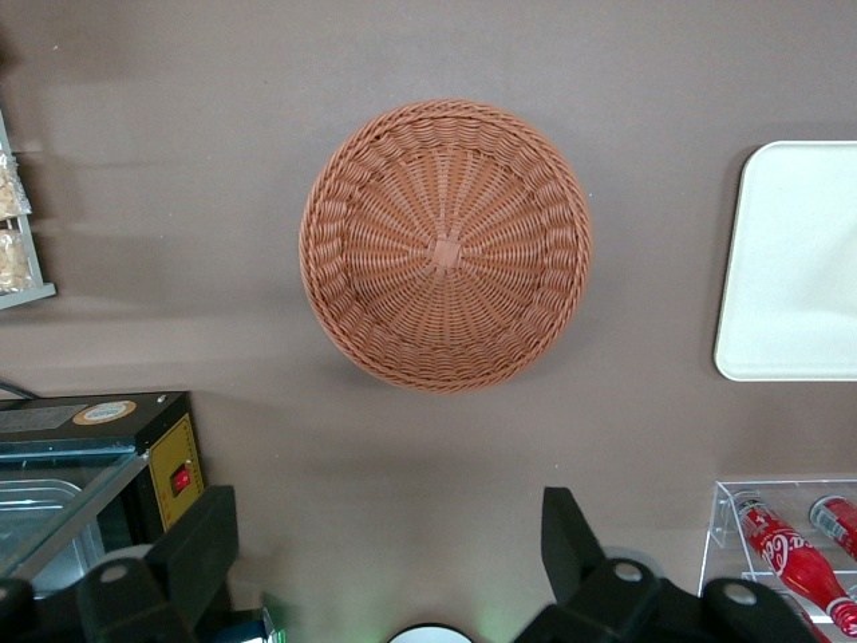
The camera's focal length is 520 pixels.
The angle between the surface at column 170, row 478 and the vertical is 1°.
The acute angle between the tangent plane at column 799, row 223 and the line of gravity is 89°.
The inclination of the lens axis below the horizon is 75°.
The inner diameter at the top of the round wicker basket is 274 mm.
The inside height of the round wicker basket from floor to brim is 44 mm.
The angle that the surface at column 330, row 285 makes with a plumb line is 30°.
